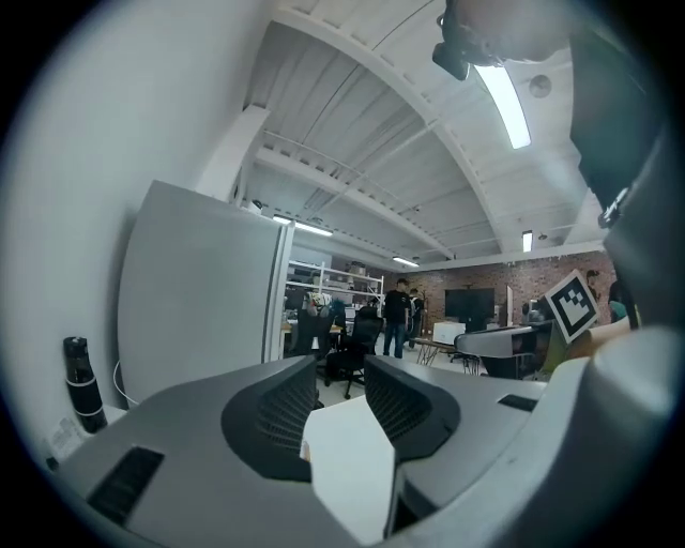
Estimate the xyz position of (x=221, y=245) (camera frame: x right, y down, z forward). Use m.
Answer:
(-0.402, -0.092, 0.457)

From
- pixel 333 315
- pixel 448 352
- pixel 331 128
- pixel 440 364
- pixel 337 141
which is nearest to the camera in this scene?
pixel 331 128

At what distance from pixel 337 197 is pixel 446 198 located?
1835 millimetres

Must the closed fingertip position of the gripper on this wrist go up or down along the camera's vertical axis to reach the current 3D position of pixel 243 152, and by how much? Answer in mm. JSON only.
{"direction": "up", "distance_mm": 1050}

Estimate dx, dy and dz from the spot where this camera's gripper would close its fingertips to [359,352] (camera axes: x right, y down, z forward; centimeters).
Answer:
(22.2, 108.0, 205.4)

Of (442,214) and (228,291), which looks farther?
(442,214)

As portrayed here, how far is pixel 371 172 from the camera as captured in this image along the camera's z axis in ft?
6.837

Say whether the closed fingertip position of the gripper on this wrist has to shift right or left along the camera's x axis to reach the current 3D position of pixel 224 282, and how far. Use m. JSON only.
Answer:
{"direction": "left", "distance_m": 0.396}

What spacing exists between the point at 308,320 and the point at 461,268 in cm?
469.6

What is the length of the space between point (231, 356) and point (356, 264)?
4041 mm

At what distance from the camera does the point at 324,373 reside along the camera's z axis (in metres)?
2.186

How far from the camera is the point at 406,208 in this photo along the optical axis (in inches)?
111.14

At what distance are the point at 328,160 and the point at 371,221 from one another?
1.768m

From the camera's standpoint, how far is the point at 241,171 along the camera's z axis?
3.810ft

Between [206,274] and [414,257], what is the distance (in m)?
5.304

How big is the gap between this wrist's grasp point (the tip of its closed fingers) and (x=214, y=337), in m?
0.545

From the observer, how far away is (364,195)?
2.573 meters

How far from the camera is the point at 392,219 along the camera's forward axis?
294.9 cm

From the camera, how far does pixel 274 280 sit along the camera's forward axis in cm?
58.1

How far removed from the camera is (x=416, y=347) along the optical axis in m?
4.441

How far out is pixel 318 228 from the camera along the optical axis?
10.296 feet

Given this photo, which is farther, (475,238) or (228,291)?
(475,238)

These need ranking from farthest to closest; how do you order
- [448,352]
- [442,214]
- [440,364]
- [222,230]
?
1. [448,352]
2. [440,364]
3. [442,214]
4. [222,230]

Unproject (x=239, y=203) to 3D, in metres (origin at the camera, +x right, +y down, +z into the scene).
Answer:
(-1.297, -0.871, 1.734)

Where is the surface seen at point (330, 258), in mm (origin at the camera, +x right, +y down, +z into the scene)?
(-382, -446, 4816)

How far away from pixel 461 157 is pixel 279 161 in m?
2.206

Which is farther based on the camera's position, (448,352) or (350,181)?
(448,352)
